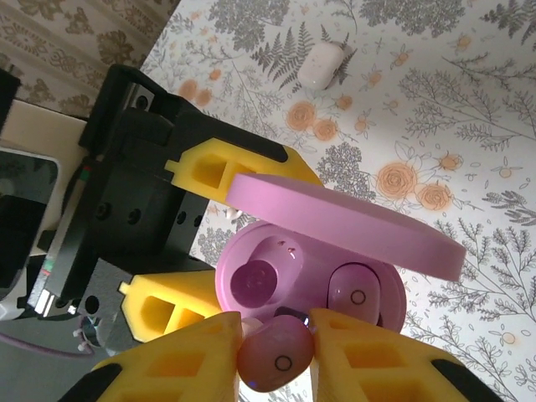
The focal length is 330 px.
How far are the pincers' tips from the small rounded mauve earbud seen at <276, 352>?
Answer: 15mm
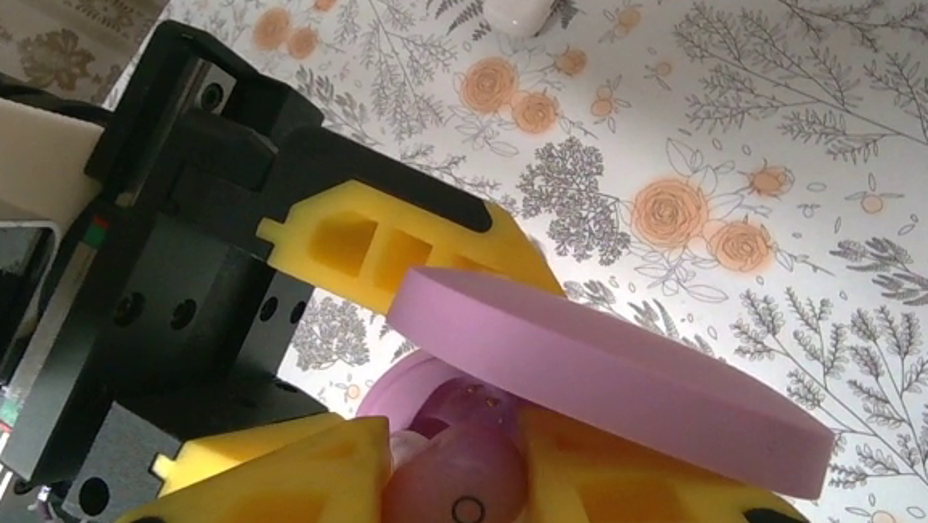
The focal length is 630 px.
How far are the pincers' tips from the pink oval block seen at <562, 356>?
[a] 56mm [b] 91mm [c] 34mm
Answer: c
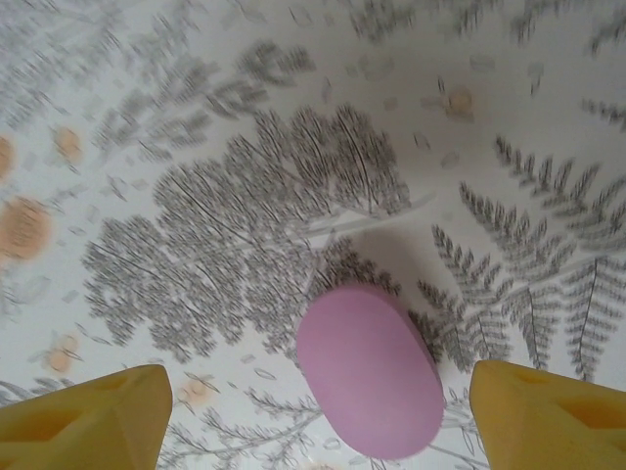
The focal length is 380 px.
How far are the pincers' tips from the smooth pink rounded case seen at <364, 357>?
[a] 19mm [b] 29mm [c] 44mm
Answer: b
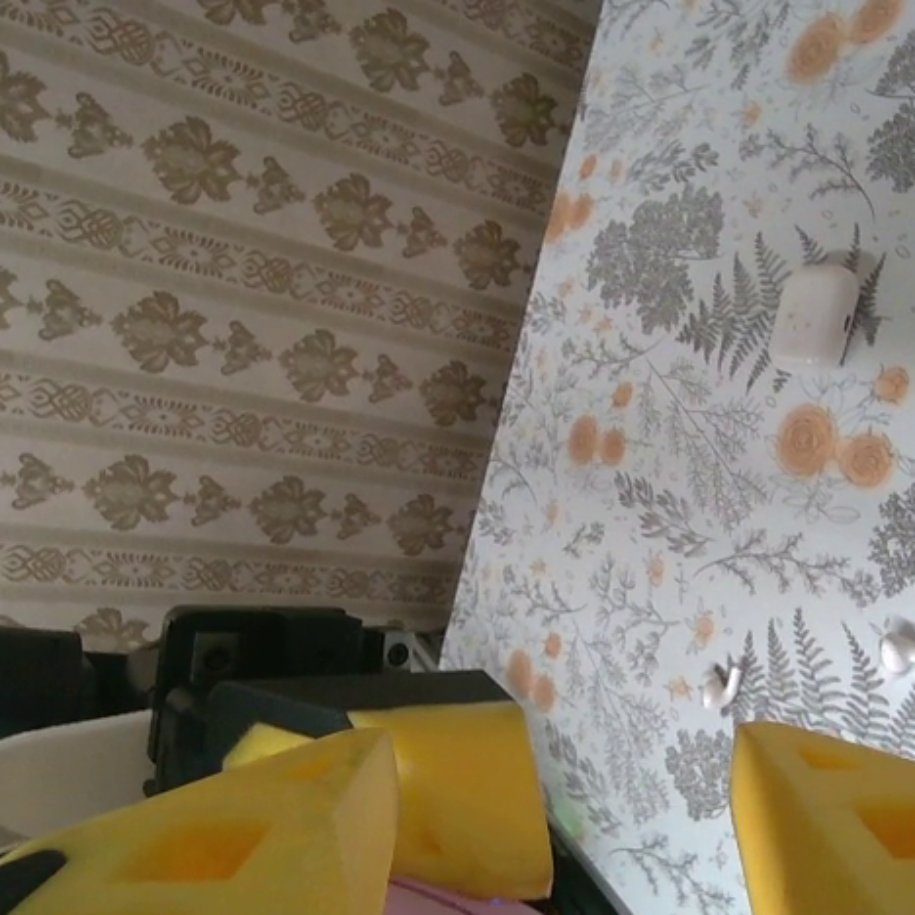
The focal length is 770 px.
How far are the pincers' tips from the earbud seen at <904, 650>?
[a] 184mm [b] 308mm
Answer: b
